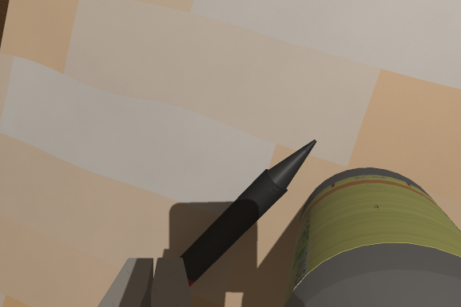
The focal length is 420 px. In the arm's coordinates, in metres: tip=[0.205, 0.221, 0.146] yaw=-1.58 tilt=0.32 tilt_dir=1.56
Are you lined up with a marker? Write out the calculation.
Marker: pixel (242, 214)
Where the gripper would land: (230, 192)
Error right in the image ≈ 0.009 m
Error up in the image ≈ -0.005 m
Image right, in the arm's axes = (cos(yaw), sin(yaw)) = (cos(-1.58), sin(-1.58)) = (-0.009, -1.000)
Image up, in the arm's axes = (-sin(yaw), cos(yaw)) = (1.000, -0.009)
Move = error right * image right + error up * image up = 0.009 * (-0.009, -1.000) + (-0.005) * (1.000, -0.009) = (-0.005, -0.009) m
Target = tip + move = (0.205, 0.221) + (-0.005, -0.009) = (0.200, 0.212) m
Distance to move = sqrt((-0.005)^2 + (-0.009)^2) = 0.010 m
Lined up (within 0.02 m)? 0.010 < 0.02, so yes
